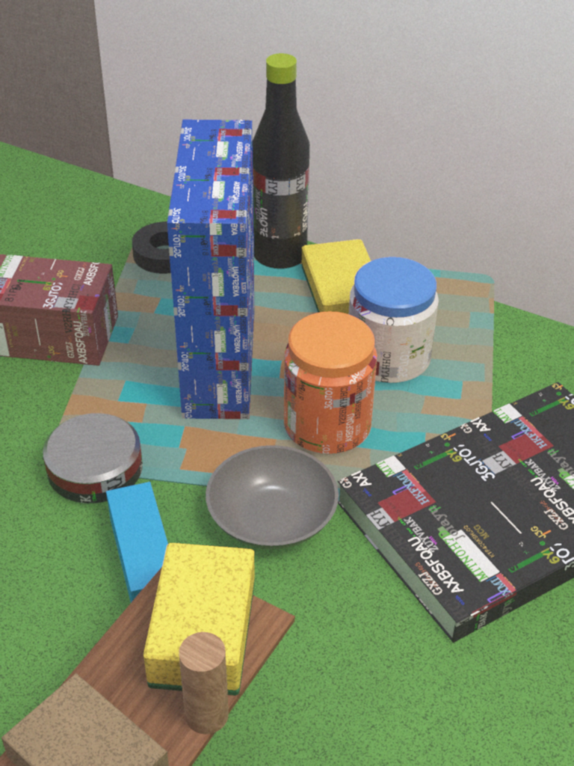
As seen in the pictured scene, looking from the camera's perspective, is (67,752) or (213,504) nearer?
(67,752)

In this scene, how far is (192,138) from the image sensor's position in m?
1.02

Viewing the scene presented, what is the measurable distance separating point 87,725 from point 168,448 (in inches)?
13.97

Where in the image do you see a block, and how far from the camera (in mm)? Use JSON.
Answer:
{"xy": [137, 534], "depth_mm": 930}

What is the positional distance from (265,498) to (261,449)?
43mm

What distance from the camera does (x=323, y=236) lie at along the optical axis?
1626mm

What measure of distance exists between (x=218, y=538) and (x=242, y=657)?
200 millimetres

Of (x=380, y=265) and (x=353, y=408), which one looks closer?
(x=353, y=408)

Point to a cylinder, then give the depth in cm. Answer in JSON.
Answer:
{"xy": [204, 682], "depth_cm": 71.6}

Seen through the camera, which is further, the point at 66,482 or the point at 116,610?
the point at 66,482

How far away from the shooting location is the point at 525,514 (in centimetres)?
96.2

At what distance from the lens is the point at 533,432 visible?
103.2 cm

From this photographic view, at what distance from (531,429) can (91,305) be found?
428 millimetres

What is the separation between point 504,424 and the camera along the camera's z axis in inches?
40.93

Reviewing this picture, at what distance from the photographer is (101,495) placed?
38.94 inches

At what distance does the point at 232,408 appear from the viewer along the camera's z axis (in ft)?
3.50

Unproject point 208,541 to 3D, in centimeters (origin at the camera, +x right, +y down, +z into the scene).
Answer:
(-6.7, 13.5, 97.2)

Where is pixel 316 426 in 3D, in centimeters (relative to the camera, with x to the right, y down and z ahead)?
(2.6, 3.8, 101.6)

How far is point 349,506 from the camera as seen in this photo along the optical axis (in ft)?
3.25
